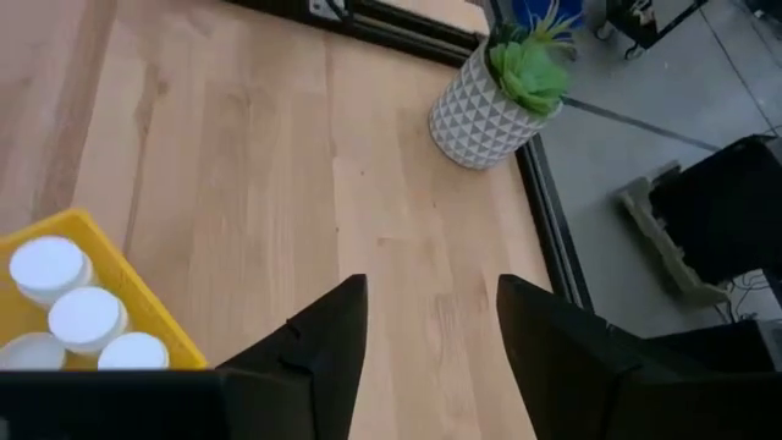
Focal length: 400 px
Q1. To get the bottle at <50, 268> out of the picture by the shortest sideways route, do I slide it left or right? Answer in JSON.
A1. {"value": "left"}

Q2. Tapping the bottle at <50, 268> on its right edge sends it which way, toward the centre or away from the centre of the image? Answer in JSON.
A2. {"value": "away from the centre"}

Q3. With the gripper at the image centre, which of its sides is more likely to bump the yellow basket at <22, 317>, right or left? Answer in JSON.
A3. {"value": "left"}

